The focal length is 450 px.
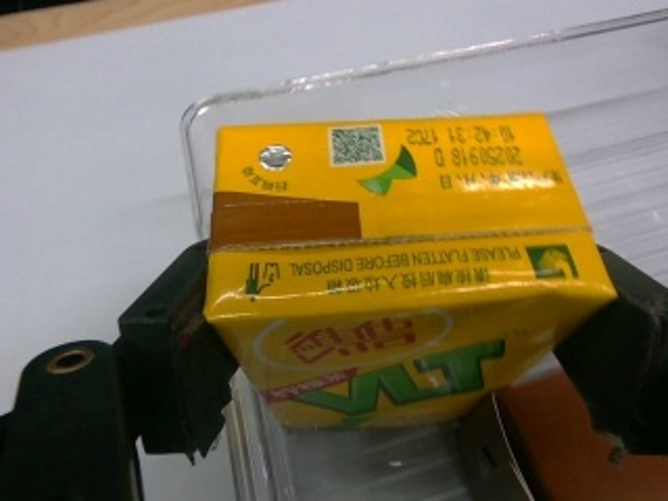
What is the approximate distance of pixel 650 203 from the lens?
0.212m

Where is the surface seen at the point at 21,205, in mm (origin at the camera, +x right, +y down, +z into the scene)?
(-152, -22, 226)

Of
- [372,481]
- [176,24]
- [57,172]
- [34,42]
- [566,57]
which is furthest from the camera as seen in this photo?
[34,42]

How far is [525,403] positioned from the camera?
0.361ft

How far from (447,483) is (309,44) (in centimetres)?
25.3

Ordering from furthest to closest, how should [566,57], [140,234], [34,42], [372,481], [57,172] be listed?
[34,42] → [566,57] → [57,172] → [140,234] → [372,481]

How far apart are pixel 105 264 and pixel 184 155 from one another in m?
0.066

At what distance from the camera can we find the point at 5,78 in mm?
278

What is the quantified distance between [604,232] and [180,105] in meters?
0.232

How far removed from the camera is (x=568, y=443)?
10.4 centimetres

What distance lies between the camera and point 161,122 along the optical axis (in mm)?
254

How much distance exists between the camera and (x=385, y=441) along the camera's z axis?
0.530ft

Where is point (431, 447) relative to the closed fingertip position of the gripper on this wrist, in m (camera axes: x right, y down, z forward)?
(0.021, 0.062, 0.046)

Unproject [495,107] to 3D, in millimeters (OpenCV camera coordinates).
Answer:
(91, -80, 250)

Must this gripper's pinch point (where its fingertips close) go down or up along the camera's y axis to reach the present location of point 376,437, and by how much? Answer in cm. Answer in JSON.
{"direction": "down", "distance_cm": 6.0}

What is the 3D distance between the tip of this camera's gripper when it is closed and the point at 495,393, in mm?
38

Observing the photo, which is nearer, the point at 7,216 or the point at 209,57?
the point at 7,216

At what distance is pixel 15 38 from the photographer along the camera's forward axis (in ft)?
1.082

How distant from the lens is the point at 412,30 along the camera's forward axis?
28.9 cm

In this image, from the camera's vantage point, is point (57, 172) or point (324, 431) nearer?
point (324, 431)

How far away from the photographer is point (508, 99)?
0.253m

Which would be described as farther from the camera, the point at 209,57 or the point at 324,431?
the point at 209,57

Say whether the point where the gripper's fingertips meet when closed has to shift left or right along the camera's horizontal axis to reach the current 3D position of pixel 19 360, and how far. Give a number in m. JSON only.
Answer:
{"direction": "left", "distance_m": 0.139}

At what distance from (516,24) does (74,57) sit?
28.2 centimetres

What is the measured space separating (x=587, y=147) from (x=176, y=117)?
0.731 feet

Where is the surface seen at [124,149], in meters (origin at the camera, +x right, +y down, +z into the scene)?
(-0.111, -0.054, 0.244)
